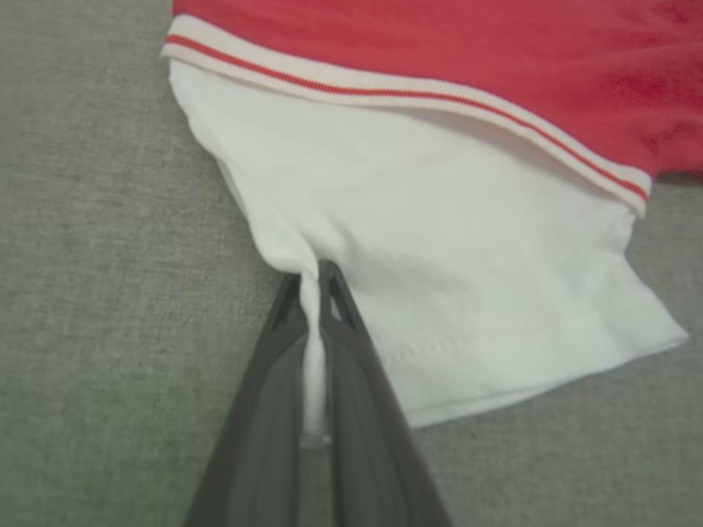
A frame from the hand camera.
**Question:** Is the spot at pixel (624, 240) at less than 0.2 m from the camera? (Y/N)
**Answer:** Y

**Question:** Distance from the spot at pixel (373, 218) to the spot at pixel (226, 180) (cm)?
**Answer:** 4.4 cm

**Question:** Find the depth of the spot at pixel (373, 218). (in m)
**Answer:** 0.110 m

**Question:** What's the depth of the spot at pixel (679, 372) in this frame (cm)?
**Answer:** 11.8 cm

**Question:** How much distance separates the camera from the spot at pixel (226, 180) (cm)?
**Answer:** 10.7 cm

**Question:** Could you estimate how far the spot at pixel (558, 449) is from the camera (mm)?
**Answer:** 100 mm

